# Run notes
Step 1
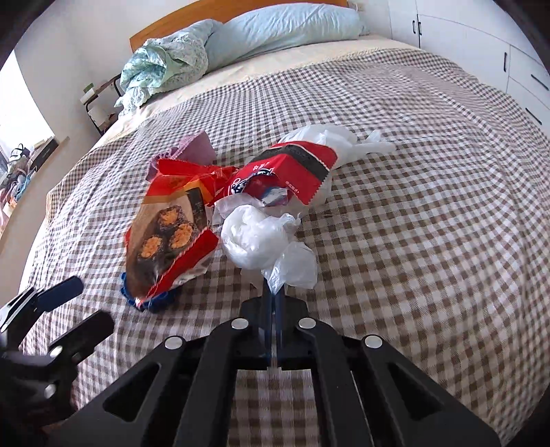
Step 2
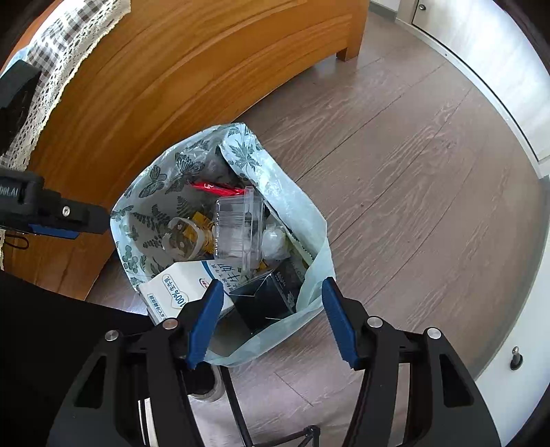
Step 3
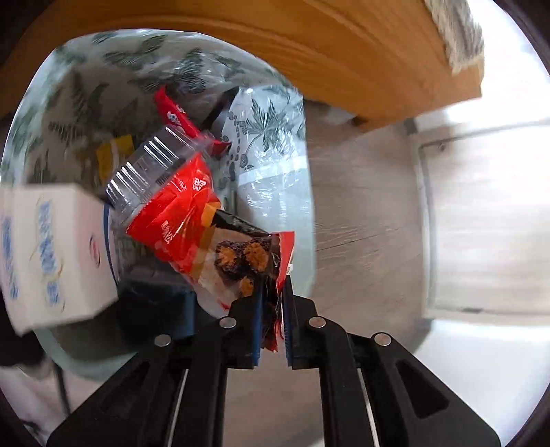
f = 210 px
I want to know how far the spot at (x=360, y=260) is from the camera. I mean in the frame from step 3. 54.0 centimetres.
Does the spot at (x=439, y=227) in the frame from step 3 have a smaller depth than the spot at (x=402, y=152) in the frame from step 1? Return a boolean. False
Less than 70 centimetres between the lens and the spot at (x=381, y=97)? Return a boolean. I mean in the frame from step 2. True
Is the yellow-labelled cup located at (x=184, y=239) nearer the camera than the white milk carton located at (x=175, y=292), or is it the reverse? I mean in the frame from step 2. The white milk carton.
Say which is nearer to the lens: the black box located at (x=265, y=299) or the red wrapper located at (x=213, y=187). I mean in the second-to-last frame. The black box.
